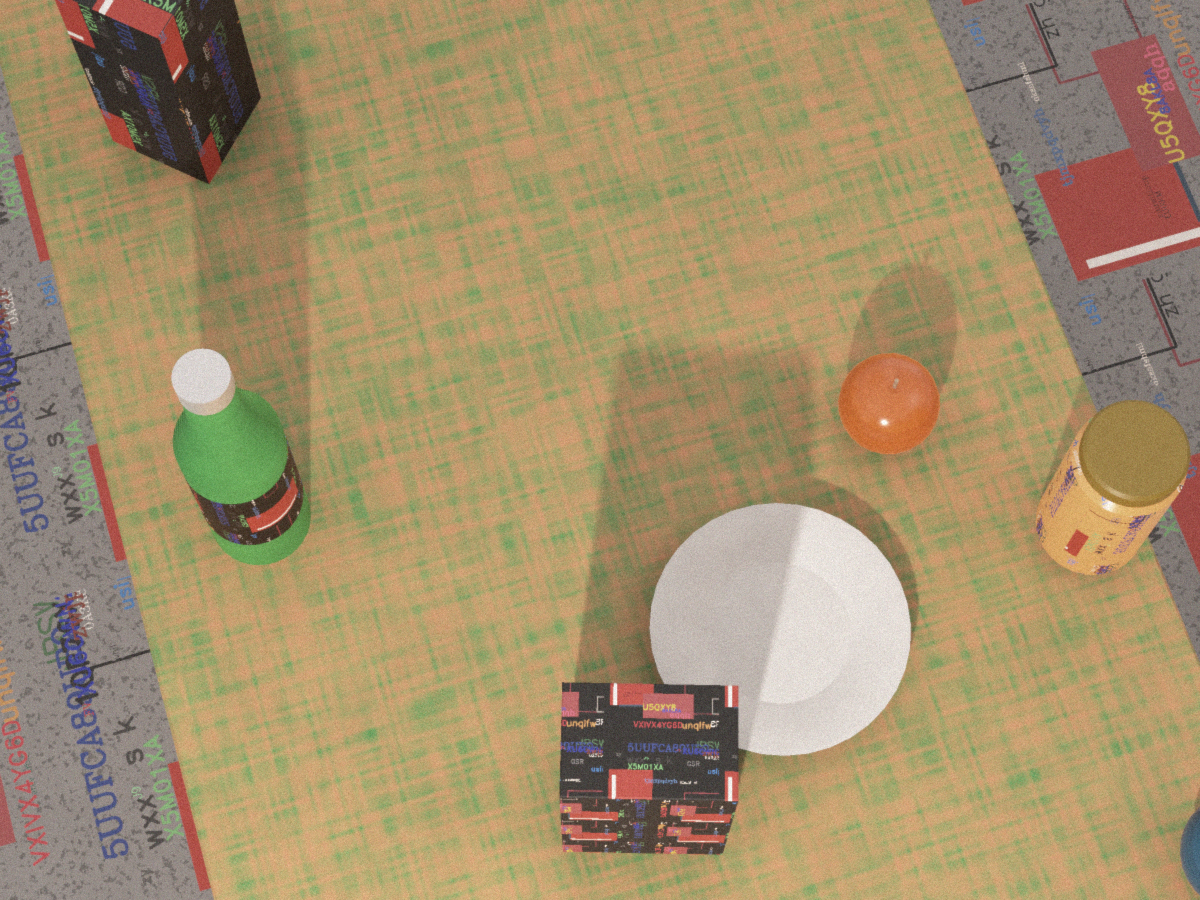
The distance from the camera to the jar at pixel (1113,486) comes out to 4.2 feet.
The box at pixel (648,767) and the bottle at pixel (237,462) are 0.9 feet apart.
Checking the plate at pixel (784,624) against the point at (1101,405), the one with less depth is the plate at pixel (784,624).
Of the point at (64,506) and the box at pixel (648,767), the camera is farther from the point at (64,506).
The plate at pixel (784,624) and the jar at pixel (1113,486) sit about 0.7 feet from each other.
